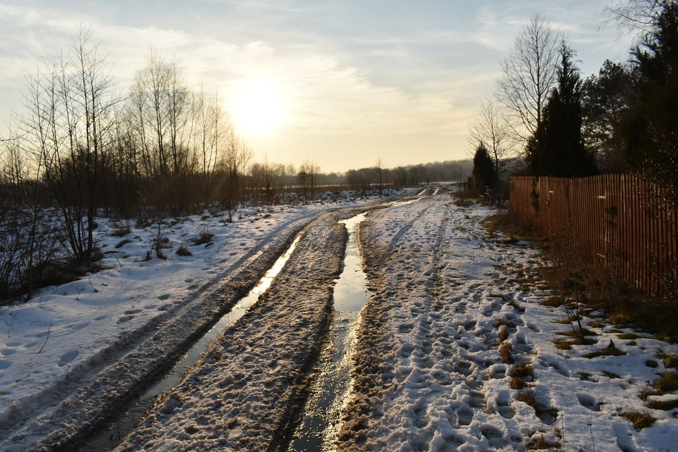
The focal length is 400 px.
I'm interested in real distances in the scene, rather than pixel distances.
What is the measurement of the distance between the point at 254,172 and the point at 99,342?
56.5 metres

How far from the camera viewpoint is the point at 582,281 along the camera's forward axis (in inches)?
278

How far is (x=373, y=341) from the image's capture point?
5.48 meters

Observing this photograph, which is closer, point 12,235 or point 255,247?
point 12,235

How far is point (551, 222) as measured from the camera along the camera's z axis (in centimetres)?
1127

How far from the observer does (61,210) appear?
10656mm

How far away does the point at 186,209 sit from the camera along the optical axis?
2598 centimetres

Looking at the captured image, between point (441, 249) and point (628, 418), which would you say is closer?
point (628, 418)

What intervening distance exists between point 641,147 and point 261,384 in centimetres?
761

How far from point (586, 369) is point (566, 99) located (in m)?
10.9

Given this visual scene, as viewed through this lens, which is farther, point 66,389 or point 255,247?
point 255,247

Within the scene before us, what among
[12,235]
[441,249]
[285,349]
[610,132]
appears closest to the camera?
[285,349]

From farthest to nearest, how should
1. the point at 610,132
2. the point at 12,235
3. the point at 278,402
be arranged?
the point at 610,132
the point at 12,235
the point at 278,402

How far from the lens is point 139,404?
13.8 feet

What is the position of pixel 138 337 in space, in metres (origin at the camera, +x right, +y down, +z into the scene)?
(-2.90, 1.61, 5.83)

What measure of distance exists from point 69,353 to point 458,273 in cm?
698

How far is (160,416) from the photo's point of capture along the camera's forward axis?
12.8 feet

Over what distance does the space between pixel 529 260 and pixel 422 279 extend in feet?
9.33

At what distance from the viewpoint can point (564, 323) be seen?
5.56 meters

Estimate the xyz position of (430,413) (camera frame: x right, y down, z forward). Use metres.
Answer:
(0.85, 1.73, 3.73)

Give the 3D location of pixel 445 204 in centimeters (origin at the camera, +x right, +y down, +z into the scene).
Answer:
(677, -135, 2572)

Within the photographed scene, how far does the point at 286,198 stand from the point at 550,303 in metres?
35.3

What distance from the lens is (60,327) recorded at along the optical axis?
6.20m
